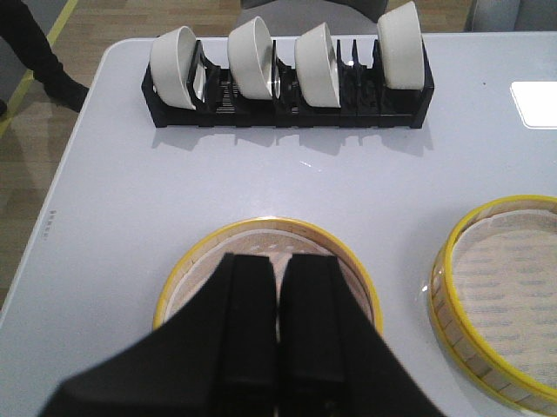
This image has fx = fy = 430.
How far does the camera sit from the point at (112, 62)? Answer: around 75.2 centimeters
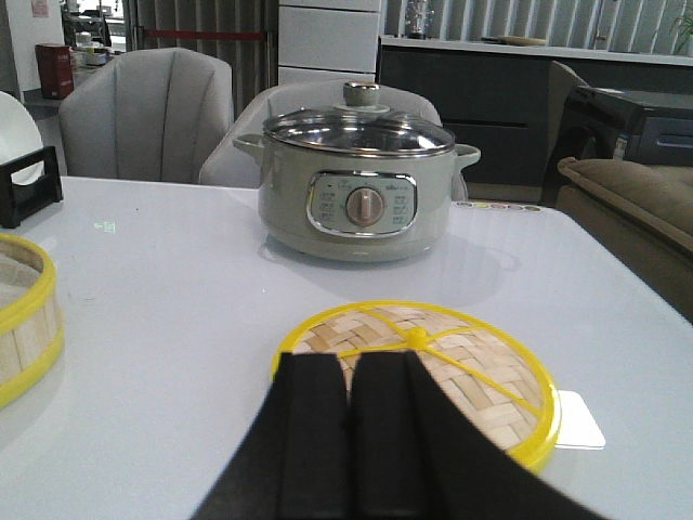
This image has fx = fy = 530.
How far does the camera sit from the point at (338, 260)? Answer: around 64.4 centimeters
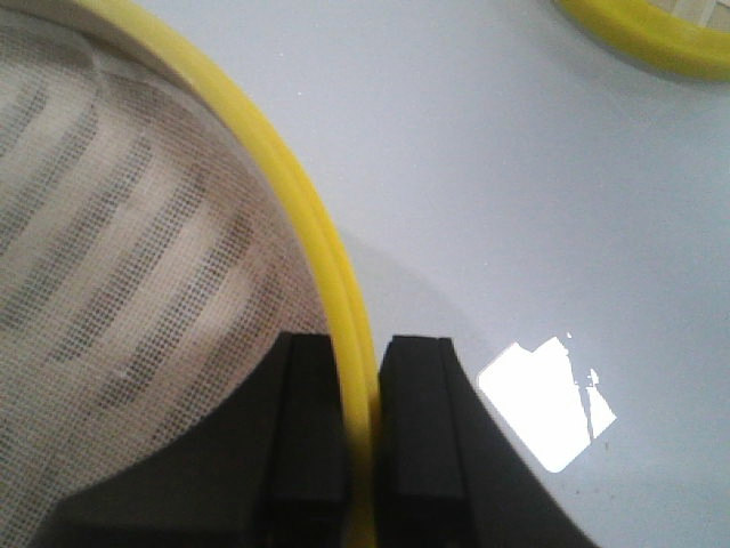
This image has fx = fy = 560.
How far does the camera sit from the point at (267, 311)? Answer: around 14.6 centimeters
